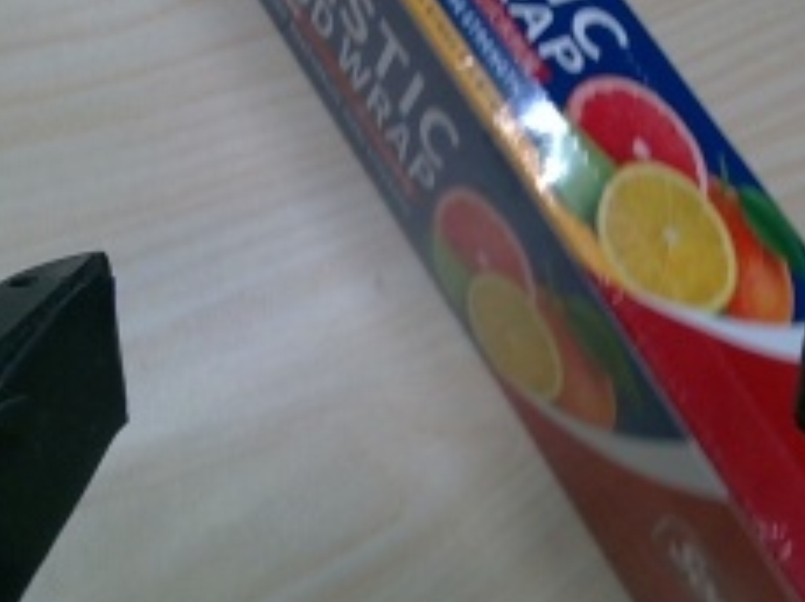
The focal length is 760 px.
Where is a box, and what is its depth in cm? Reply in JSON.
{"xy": [610, 243], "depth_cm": 14.3}
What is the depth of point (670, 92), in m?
0.161
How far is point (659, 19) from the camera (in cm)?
24.3
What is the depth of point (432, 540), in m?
0.164
